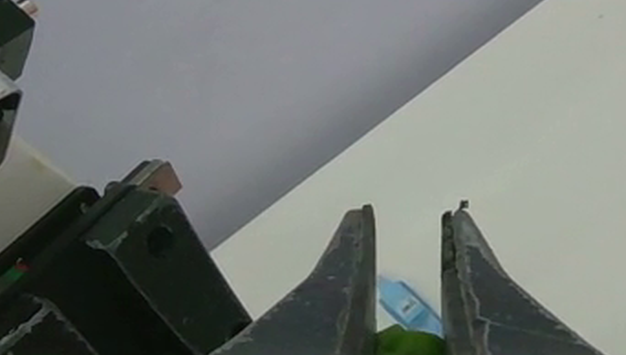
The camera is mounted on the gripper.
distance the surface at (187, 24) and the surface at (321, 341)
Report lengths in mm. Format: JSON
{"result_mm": 739}

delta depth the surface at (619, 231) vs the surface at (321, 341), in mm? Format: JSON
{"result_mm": 491}

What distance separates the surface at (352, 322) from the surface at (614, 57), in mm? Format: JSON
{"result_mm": 710}

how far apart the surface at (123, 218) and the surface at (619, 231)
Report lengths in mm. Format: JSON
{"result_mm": 474}

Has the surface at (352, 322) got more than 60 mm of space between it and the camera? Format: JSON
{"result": true}

